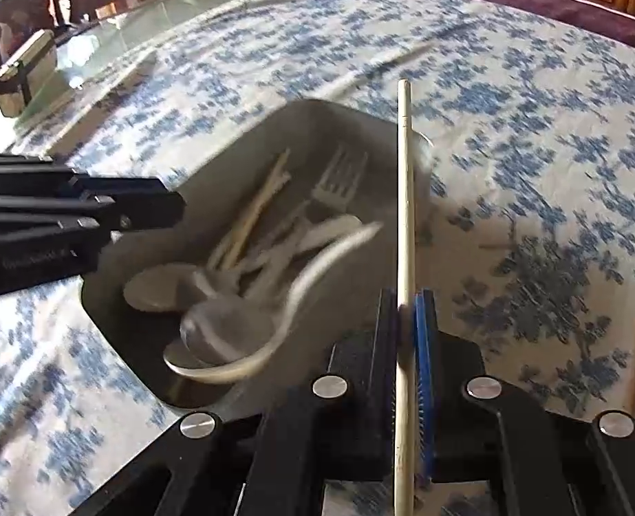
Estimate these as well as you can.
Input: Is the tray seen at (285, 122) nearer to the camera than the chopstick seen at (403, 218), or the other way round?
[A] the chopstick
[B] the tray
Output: [A] the chopstick
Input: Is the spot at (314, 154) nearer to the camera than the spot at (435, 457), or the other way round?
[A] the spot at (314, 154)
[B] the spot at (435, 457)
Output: [B] the spot at (435, 457)
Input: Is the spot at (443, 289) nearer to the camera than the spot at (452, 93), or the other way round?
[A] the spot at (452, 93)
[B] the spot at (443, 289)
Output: [B] the spot at (443, 289)
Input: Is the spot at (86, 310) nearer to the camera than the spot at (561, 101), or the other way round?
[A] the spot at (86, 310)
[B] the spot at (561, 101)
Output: [A] the spot at (86, 310)
